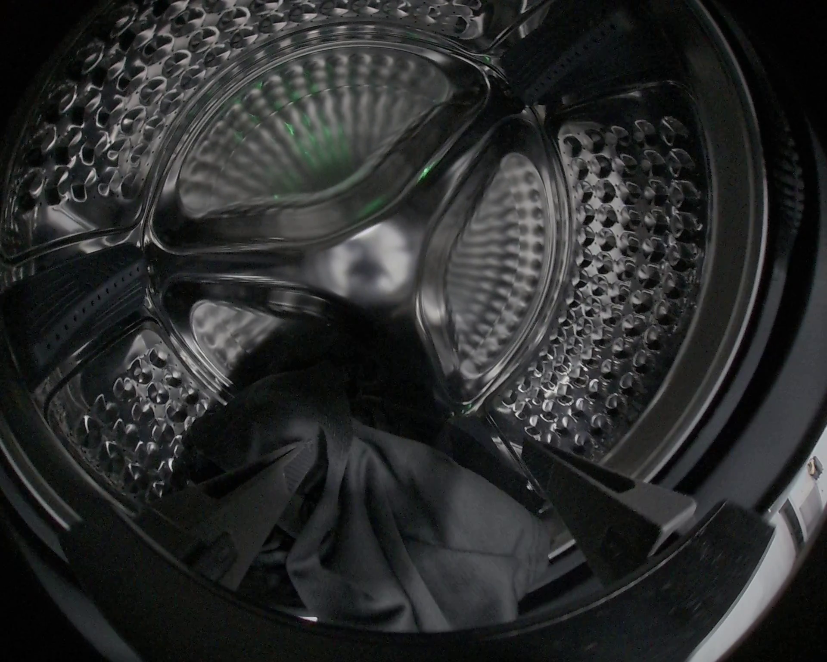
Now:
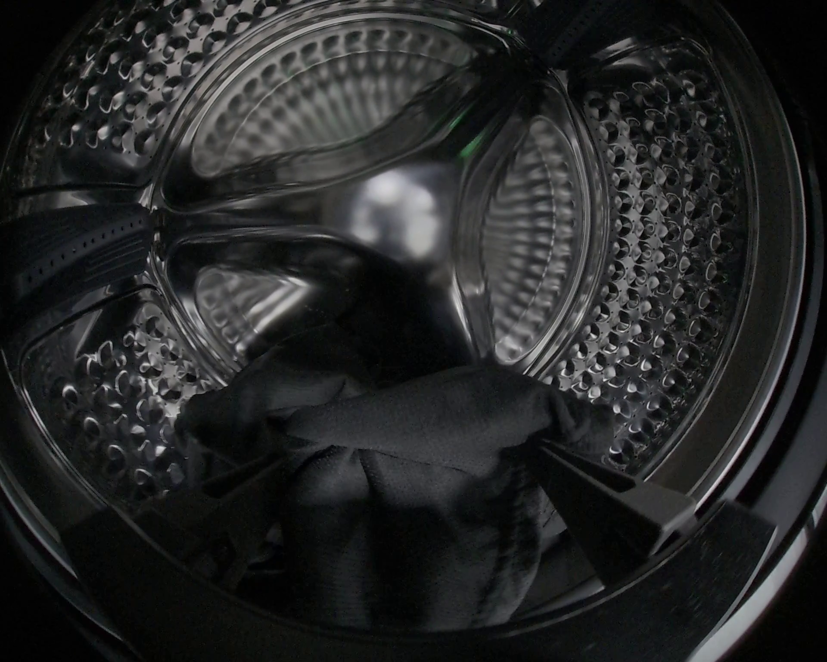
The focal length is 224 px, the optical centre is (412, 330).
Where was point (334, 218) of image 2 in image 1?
[315, 273]
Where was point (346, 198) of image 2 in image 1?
[327, 257]
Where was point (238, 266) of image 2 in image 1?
[228, 302]
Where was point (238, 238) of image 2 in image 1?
[230, 280]
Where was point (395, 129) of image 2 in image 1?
[370, 185]
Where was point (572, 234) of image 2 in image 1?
[538, 259]
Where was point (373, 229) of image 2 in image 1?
[350, 284]
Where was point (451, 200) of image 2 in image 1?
[419, 252]
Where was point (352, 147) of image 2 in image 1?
[332, 202]
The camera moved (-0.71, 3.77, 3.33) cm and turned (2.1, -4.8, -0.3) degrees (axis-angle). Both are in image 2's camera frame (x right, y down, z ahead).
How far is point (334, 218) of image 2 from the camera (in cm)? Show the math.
In image 1: (315, 273)
Lens distortion: too large to triangulate
Depth by eye ≈ 14.8 cm
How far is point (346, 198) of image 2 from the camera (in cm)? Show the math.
In image 1: (327, 257)
Lens distortion: too large to triangulate
Depth by eye ≈ 14.1 cm
